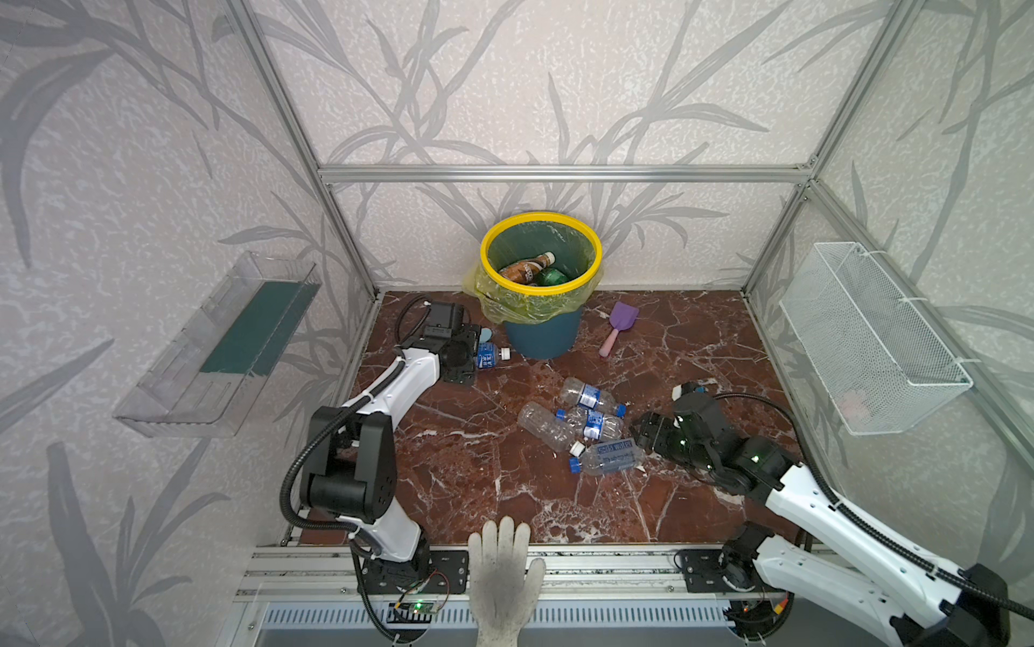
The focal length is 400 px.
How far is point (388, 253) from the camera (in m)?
1.18
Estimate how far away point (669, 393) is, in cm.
100.5
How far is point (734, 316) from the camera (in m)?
1.18
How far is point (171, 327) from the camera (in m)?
0.61
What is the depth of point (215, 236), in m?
0.69
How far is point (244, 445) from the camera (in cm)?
76.3
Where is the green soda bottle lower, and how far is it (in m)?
(545, 277), 1.024 m
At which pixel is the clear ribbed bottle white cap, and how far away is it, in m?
(558, 433), 0.877 m
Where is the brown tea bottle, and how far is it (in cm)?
(519, 273), 97.8 cm
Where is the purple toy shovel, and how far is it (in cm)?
(623, 316), 116.7 cm
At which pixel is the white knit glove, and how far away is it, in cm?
(502, 584), 73.6 cm
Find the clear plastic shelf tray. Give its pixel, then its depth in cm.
(207, 381), 64.5 cm
